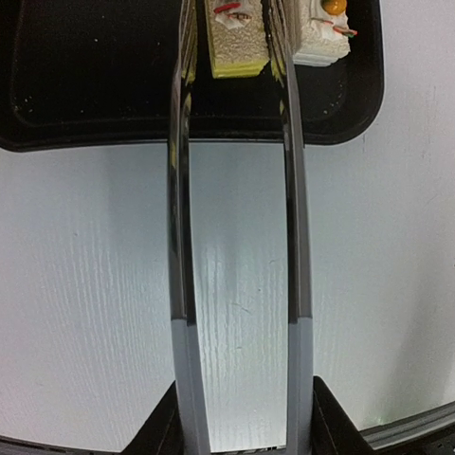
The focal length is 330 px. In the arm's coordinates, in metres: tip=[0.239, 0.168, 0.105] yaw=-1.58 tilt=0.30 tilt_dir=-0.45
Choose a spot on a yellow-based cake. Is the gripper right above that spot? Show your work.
Yellow-based cake: at (236, 38)
Spot straight below the gripper: (224, 279)
Error right in the picture ≈ 0.006 m
Error up in the picture ≈ 0.133 m
Picture right, in the arm's axes = (cos(yaw), sin(yaw)) = (cos(-1.58), sin(-1.58)) = (-0.009, -1.000)
Picture up, in the arm's axes = (-sin(yaw), cos(yaw)) = (1.000, -0.009)
Move = error right × picture right + error up × picture up = 0.006 × (-0.009, -1.000) + 0.133 × (1.000, -0.009) = (0.133, -0.007) m
Target = tip + move = (0.239, 0.168) + (0.133, -0.007) = (0.372, 0.161) m
Distance to move = √(0.133² + (-0.007)²) = 0.133 m
Lined up (within 0.02 m)? 0.133 ≥ 0.02, so no
